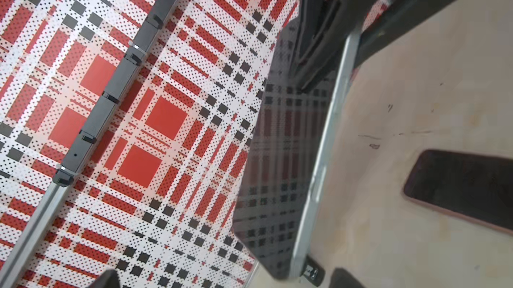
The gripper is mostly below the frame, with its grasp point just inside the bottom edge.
Query: how far r the fingers from the phone at pixel <505, 194>
[centimeters]
Result: 32.4
